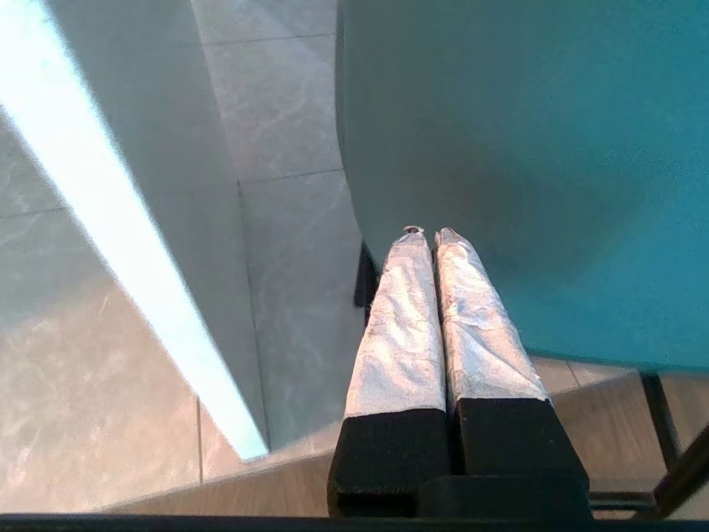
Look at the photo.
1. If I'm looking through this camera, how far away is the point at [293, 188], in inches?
About 42.1 in.
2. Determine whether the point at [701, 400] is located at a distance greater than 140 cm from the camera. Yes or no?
No.
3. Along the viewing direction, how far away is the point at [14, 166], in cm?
About 109.7 cm.
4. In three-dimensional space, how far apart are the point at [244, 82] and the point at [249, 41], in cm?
About 21.8 cm.
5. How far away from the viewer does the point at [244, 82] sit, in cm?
About 131.9 cm.
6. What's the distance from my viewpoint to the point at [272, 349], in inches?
About 32.5 in.
